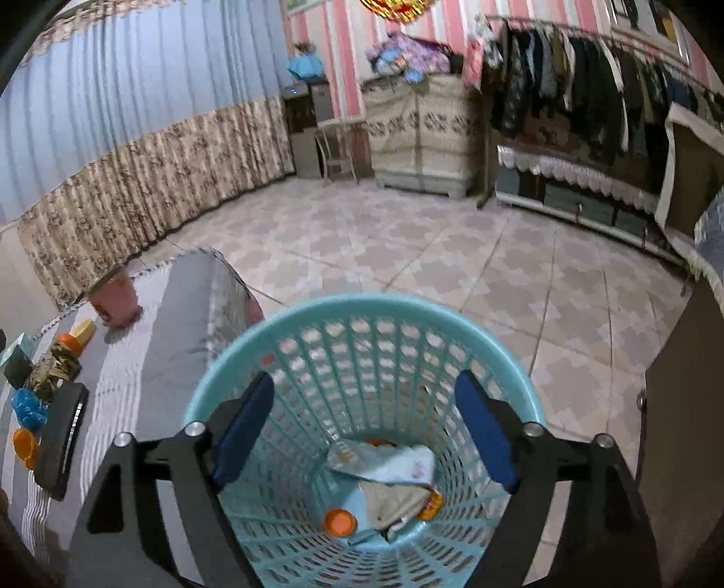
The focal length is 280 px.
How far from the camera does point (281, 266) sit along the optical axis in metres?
1.300

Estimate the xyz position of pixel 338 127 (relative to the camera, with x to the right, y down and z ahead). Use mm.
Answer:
(-220, -1498, 2138)

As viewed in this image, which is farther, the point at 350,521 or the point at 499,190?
the point at 499,190

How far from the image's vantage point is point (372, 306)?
241 millimetres

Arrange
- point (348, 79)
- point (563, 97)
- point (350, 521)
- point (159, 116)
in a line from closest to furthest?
point (350, 521), point (563, 97), point (159, 116), point (348, 79)

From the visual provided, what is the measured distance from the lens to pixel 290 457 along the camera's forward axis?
26.5 cm

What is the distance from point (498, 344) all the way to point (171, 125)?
270.1cm

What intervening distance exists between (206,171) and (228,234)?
94.7cm

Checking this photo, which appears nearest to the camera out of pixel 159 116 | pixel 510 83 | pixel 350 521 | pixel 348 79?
pixel 350 521

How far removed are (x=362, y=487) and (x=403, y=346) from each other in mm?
204

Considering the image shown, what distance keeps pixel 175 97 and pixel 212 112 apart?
417 millimetres

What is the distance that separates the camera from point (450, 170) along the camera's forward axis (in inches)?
64.95

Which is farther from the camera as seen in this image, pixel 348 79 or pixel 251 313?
pixel 348 79

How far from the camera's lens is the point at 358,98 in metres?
2.122

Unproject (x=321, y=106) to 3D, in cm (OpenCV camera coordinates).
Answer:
(-39.5, -182.5, 220.1)

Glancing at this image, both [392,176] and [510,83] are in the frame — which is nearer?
[510,83]

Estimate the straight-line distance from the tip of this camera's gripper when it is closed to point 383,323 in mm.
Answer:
121

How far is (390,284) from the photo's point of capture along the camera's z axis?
42.95 inches

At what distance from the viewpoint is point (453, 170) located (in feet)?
5.369

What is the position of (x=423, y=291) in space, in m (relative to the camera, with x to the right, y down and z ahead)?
(0.228, -0.021, 1.034)

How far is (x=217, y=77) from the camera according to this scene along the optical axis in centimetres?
168.7

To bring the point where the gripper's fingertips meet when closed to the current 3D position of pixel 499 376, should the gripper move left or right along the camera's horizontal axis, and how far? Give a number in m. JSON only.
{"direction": "right", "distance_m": 0.100}

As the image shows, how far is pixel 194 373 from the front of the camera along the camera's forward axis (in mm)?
218

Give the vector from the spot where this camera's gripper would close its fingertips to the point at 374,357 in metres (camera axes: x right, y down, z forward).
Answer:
(0.011, 0.024, 0.144)

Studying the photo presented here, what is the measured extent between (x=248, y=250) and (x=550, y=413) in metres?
1.586

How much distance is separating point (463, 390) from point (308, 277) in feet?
3.692

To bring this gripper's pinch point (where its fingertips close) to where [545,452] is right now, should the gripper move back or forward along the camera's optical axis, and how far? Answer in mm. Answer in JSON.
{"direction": "back", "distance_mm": 73}
